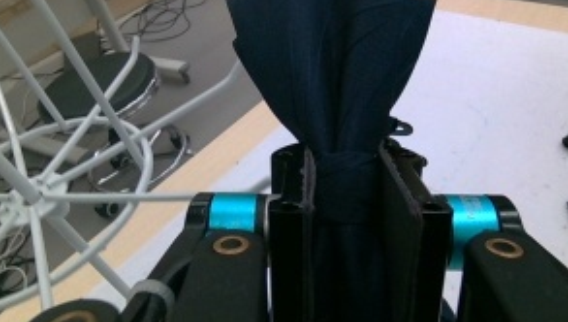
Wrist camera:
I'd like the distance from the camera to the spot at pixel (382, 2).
~87 mm

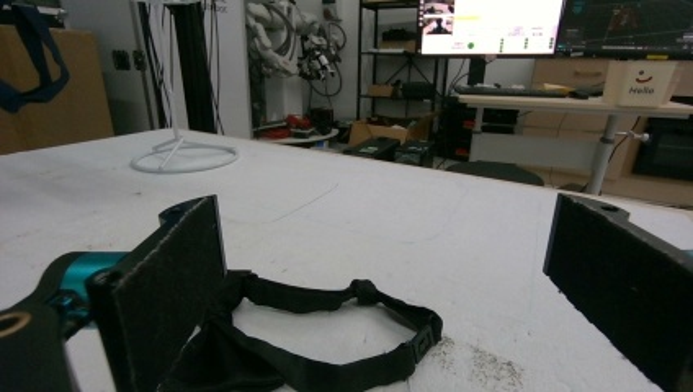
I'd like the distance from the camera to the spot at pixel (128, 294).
~57 mm

